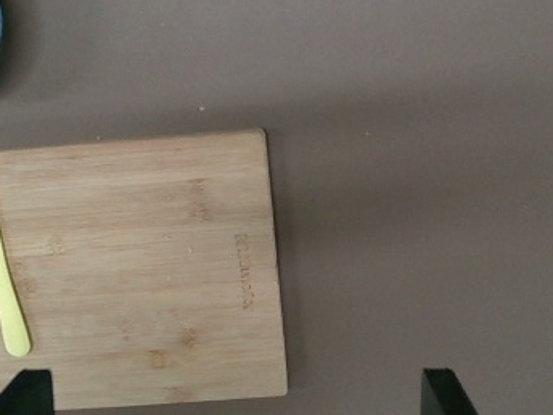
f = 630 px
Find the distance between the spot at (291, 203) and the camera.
52.4 centimeters.

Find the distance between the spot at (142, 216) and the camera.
51.3 centimeters.

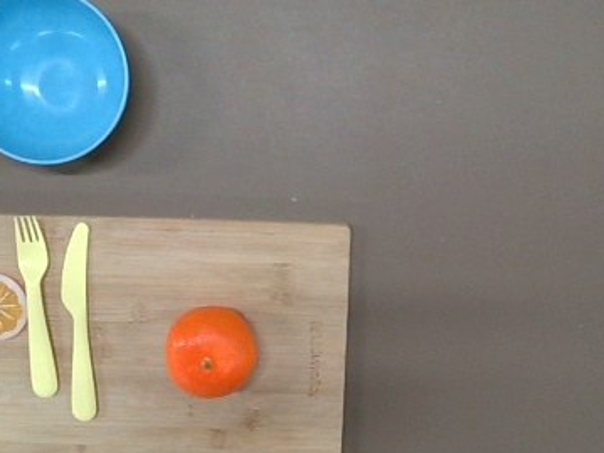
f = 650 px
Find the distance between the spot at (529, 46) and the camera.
56.1 centimeters.

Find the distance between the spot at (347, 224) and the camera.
57.1 centimeters.

